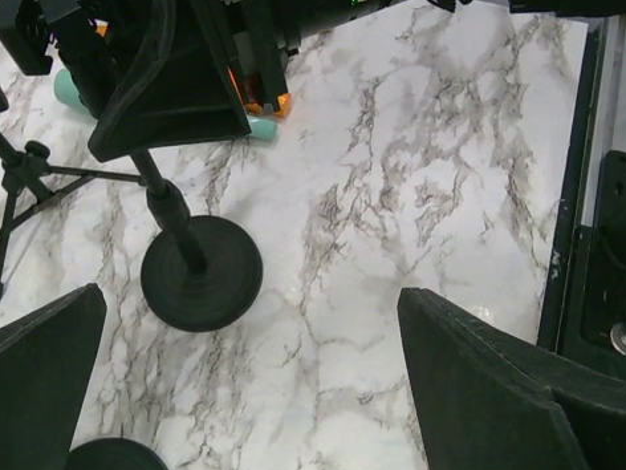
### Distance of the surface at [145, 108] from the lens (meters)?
approximately 0.233 meters

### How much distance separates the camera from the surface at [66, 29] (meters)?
approximately 0.192 meters

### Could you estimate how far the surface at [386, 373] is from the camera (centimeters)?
approximately 43.8 centimeters

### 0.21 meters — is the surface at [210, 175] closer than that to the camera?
no

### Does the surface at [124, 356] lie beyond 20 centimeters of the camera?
yes

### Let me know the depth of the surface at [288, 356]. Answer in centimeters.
approximately 44.3 centimeters

